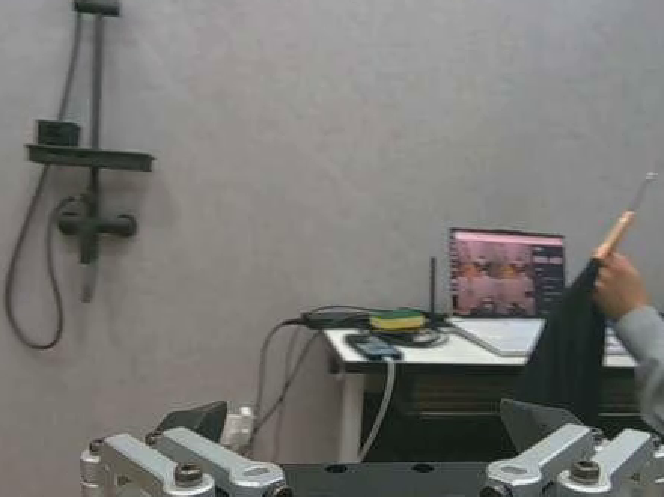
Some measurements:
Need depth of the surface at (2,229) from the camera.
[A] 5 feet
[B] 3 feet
A

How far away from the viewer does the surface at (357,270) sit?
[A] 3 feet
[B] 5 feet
B

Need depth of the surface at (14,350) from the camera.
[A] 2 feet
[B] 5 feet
B

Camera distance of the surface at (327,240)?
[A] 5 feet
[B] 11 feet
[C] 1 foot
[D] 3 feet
A

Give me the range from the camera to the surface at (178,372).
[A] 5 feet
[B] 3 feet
A

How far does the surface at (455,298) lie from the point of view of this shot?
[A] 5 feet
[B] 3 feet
A

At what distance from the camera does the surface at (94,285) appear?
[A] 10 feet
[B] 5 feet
B

